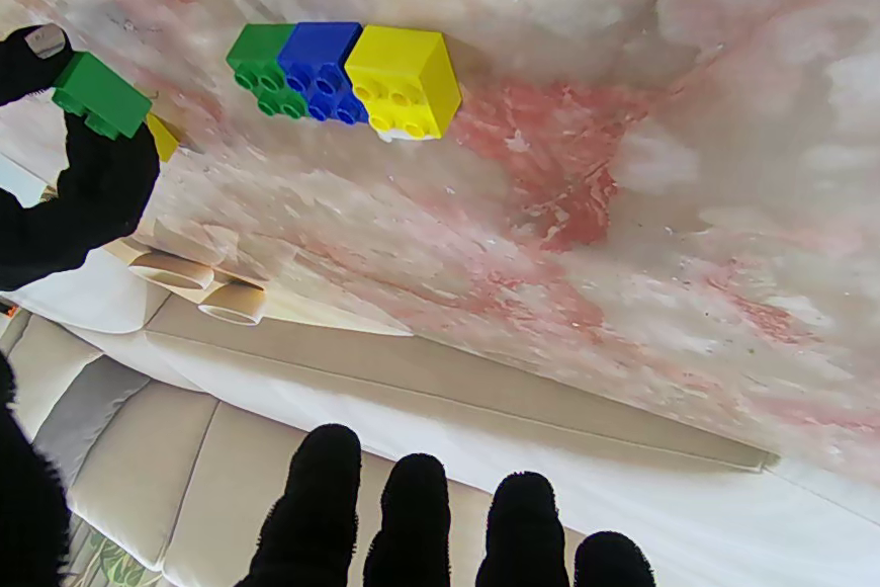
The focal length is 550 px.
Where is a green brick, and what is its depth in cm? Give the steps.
Pixel: (97, 97)
Opposite edges: (86, 120), (118, 76)
Size in the image = √((118 - 86)² + (120 - 76)²) = 54 px
Real size ≈ 2.4 cm
Distance from the camera = focal length × real size / size in the image = 550 × 2.4 / 54 = 24.4 cm
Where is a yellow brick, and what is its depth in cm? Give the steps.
Pixel: (398, 64)
Opposite edges: (349, 76), (458, 88)
Size in the image = √((458 - 349)² + (88 - 76)²) = 110 px
Real size ≈ 4.0 cm
Distance from the camera = focal length × real size / size in the image = 550 × 4.0 / 110 = 20.0 cm
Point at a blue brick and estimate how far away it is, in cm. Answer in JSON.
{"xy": [322, 42], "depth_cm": 20.6}
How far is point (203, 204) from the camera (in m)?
0.51
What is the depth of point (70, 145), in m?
0.27
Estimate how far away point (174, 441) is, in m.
0.73
